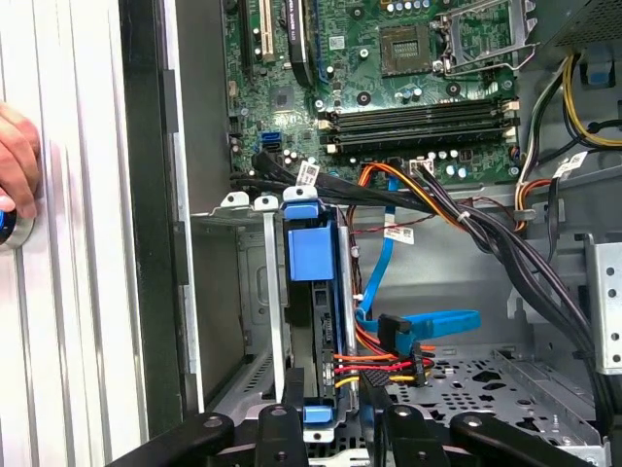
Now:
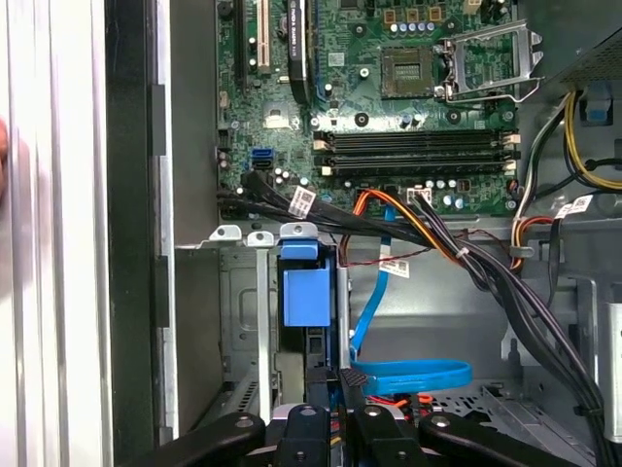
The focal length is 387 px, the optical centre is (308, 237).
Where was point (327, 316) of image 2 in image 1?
[329, 271]
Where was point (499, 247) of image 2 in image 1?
[504, 214]
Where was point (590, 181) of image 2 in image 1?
[592, 142]
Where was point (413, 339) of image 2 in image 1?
[424, 307]
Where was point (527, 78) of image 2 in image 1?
[522, 45]
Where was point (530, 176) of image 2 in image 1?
[531, 142]
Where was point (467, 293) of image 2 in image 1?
[474, 260]
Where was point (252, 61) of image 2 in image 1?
[257, 51]
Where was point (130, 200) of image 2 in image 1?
[149, 173]
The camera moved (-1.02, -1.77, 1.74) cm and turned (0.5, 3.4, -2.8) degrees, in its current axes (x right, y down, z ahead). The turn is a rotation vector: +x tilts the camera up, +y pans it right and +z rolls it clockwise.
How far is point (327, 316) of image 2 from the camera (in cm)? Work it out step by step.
Match in image 1: (329, 271)
Lens distortion: small
With the camera's turn undone = (329, 271) rotated by (-0.5, -3.4, 2.8) degrees = (304, 275)
Parallax in y = 275 - 316 = -41 px
Pixels from centre = 275 - 237 = 38 px
Depth = (focal length * move down - pixels from centre * move ahead) / parallax = (387 * (-1.77) - 38 * 1.74) / (-41) = (-684.99 - 66.12) / (-41) = -751.11 / (-41) = 18.3 cm
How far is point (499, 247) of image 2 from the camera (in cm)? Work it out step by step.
Match in image 1: (504, 214)
Lens distortion: small
With the camera's turn undone = (504, 214) rotated by (-0.5, -3.4, 2.8) degrees = (477, 227)
Parallax in x = 477 - 499 = -22 px
Pixels from centre = 477 - 308 = 169 px
Depth = (focal length * move right - pixels from centre * move ahead) / parallax = (387 * (-1.02) - 169 * 1.74) / (-22) = (-394.74 - 294.06) / (-22) = -688.8 / (-22) = 31.3 cm
